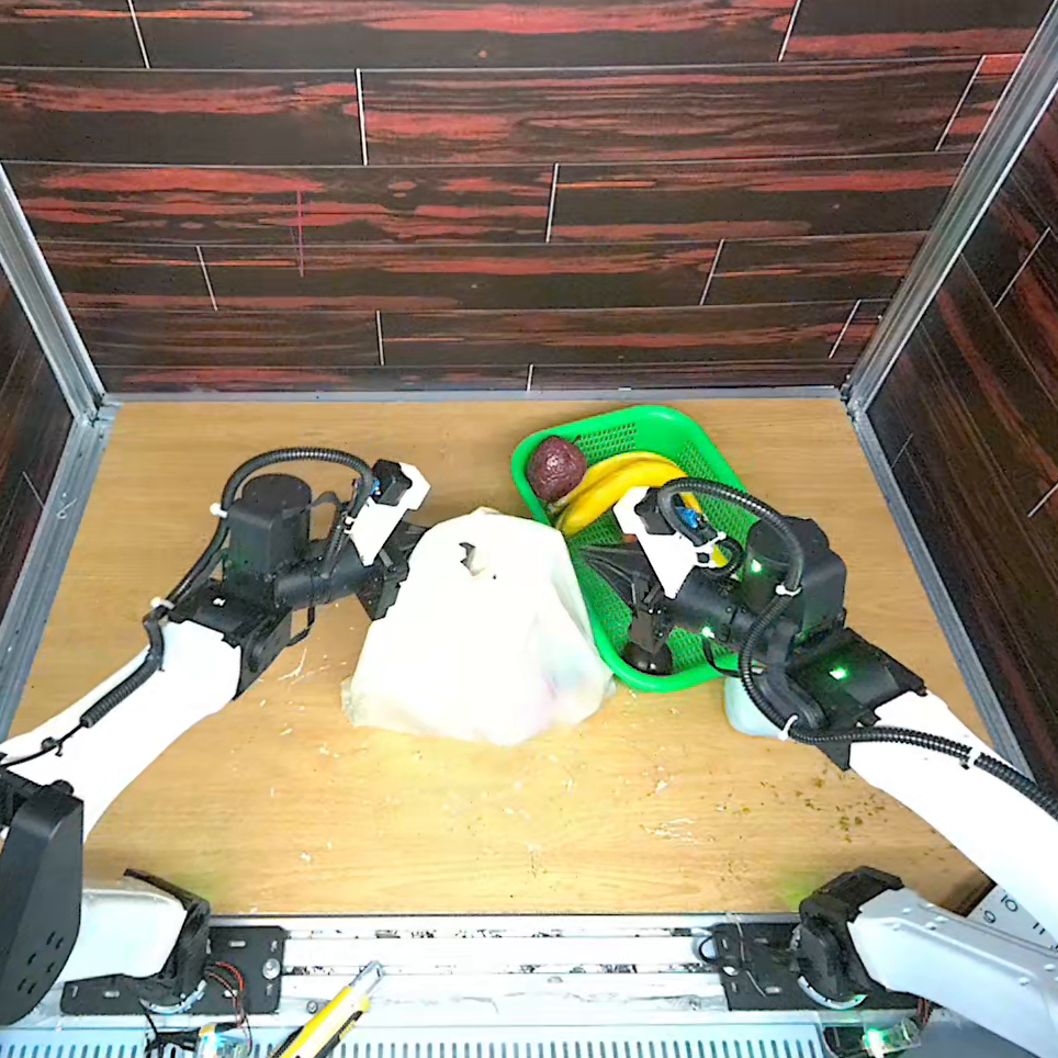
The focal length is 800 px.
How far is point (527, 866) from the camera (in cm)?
81.5
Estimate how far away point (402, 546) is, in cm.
73.8
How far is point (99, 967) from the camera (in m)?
0.557
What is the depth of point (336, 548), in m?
0.720
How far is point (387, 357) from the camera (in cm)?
119.6
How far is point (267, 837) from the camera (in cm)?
83.0
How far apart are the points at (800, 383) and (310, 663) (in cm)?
86.0
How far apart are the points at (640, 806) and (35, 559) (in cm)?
84.1
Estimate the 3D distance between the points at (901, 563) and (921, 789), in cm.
60.7
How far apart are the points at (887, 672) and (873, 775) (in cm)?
7.3
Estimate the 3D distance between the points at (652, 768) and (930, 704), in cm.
37.6
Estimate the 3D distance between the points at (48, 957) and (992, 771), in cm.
56.4
